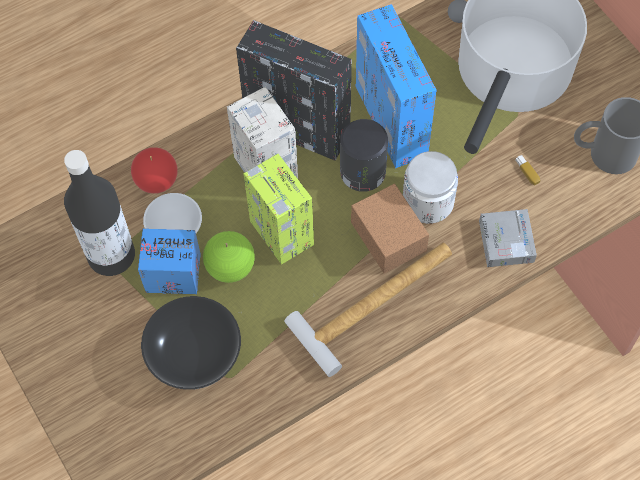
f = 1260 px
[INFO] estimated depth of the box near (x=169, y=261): 1.89 metres
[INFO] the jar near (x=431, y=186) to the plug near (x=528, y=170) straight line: 0.20 metres
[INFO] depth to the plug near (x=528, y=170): 2.03 metres
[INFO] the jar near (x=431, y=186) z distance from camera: 1.92 metres
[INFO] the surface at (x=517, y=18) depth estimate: 2.17 metres
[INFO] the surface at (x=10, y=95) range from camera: 3.19 metres
